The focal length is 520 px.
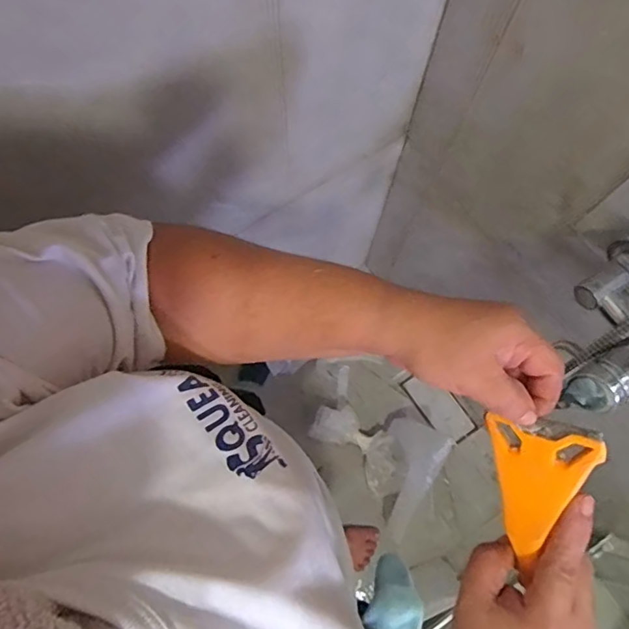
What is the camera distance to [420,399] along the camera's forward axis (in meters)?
1.248

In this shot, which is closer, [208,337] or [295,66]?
[208,337]

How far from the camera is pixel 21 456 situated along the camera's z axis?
197 mm

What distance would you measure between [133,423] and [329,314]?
4.65 inches

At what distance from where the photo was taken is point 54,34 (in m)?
0.343

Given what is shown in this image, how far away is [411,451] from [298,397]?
29.1 cm

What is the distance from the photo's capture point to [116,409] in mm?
236

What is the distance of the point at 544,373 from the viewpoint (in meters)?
0.282

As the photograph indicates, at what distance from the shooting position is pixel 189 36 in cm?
39.7

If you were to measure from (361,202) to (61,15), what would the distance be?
61.4 centimetres

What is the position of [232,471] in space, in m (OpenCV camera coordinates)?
(-0.042, 0.081, 0.268)

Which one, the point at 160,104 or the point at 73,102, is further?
the point at 160,104

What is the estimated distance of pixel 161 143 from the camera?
1.625ft

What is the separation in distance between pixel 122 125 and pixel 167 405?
291 mm

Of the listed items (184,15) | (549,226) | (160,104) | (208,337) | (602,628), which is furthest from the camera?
(602,628)

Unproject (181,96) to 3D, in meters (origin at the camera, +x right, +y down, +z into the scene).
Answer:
(-0.114, -0.188, 0.449)

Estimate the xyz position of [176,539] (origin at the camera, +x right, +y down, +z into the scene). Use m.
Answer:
(-0.060, 0.098, 0.227)

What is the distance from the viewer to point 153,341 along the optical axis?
0.313 m

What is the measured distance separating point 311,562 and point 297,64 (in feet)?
1.443

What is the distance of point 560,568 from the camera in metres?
0.267

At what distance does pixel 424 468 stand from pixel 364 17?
32.26 inches

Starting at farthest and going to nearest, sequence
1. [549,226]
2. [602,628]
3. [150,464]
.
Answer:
[602,628], [549,226], [150,464]

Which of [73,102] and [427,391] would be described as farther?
[427,391]
